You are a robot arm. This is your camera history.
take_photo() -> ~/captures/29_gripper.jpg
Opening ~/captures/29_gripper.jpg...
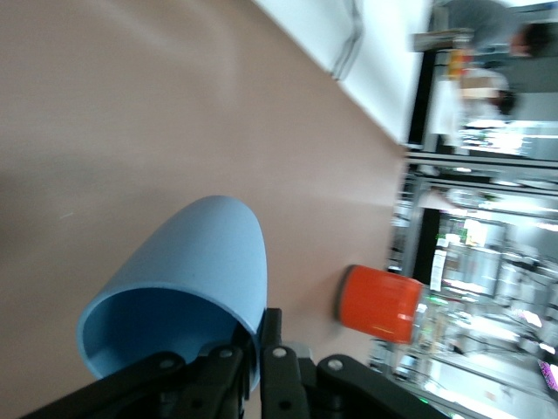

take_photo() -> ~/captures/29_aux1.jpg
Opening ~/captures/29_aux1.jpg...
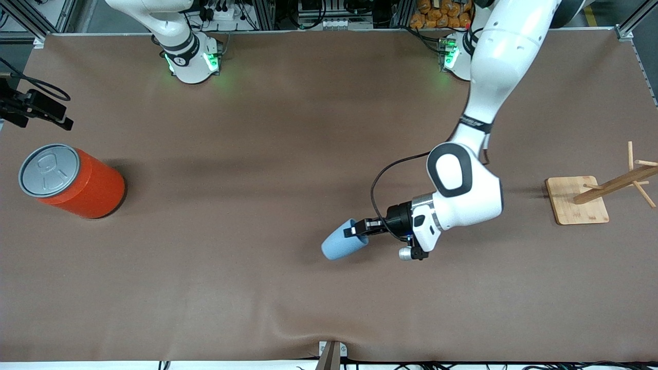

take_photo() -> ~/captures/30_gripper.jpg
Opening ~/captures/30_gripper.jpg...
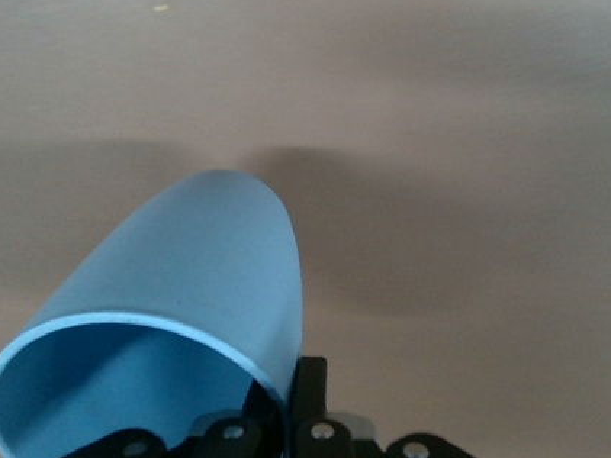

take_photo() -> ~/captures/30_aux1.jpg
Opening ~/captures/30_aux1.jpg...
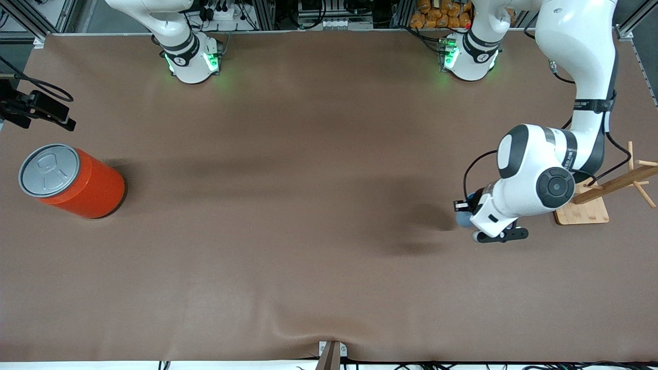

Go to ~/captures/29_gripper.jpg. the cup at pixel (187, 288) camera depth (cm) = 11.8
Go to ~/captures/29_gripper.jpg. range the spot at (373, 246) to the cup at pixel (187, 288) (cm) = 107.5
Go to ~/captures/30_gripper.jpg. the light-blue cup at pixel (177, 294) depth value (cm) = 13.0
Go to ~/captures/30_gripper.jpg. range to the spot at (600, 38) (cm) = 26.1
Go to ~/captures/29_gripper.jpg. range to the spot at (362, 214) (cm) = 98.3
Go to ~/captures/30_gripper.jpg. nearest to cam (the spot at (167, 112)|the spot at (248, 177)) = spot at (248, 177)
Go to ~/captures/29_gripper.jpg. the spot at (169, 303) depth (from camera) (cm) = 18.6
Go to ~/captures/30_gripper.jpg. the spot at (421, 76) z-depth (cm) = 26.8
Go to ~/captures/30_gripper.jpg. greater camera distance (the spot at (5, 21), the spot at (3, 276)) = spot at (3, 276)
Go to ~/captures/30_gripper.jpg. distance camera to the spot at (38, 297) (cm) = 31.4
